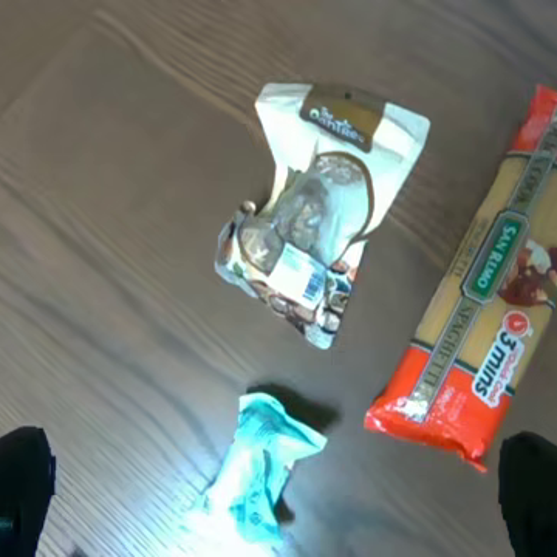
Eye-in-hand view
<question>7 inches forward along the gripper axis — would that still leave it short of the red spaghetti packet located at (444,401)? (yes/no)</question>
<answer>yes</answer>
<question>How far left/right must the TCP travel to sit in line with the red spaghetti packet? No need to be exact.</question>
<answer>right 5 inches</answer>
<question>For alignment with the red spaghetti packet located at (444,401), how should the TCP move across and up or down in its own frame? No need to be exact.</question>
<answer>right 5 inches / down 7 inches</answer>
